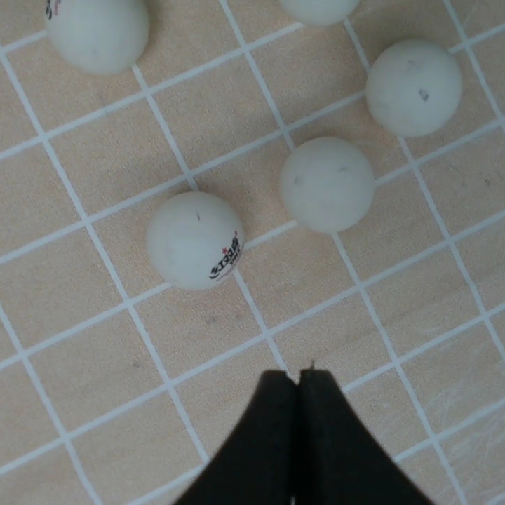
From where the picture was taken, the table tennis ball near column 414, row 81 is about 25.5 centimeters away.
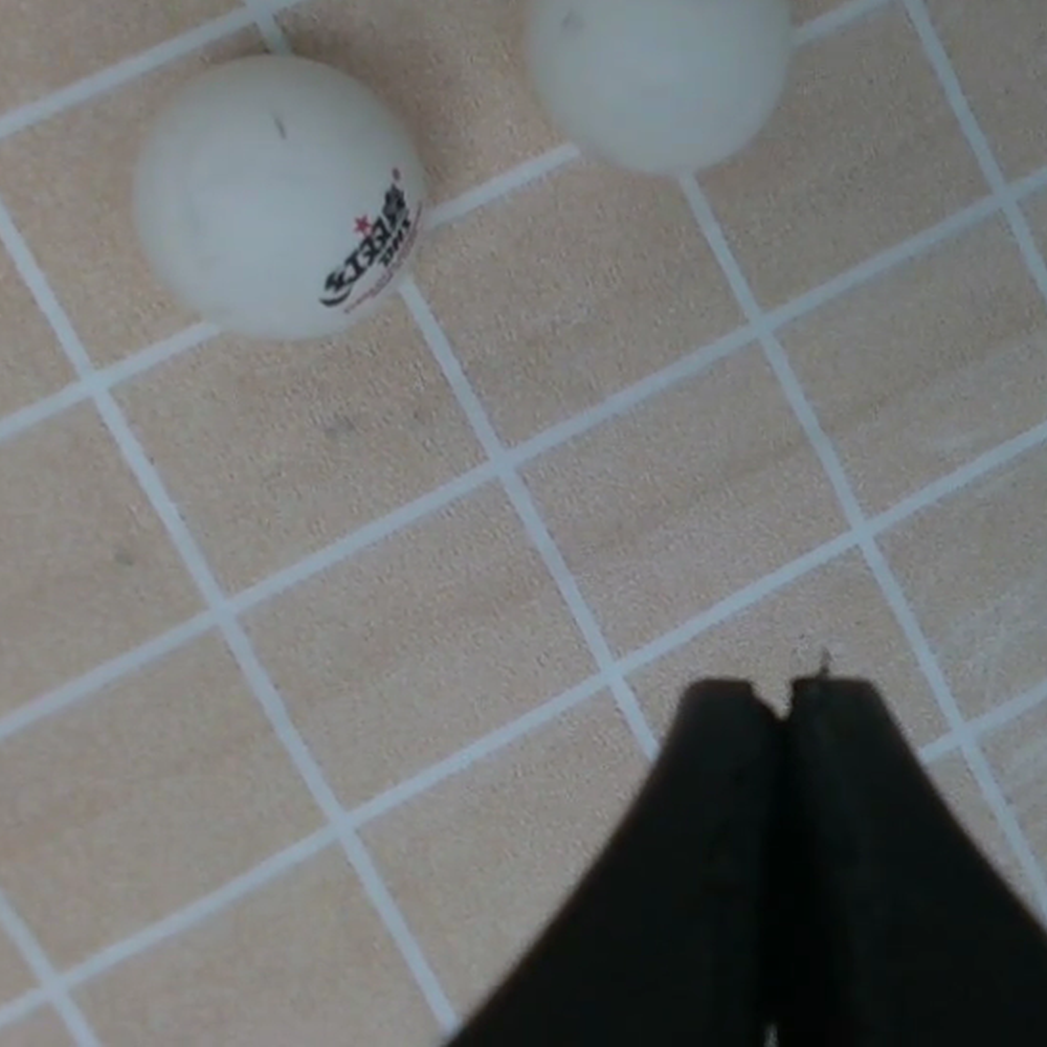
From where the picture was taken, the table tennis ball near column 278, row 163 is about 22.9 centimeters away.
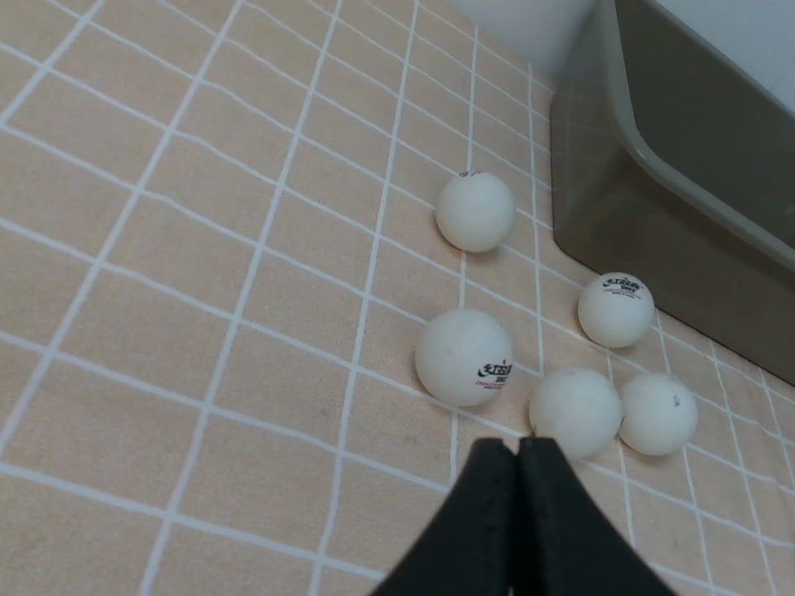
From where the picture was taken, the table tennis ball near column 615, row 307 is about 37.9 centimeters away.
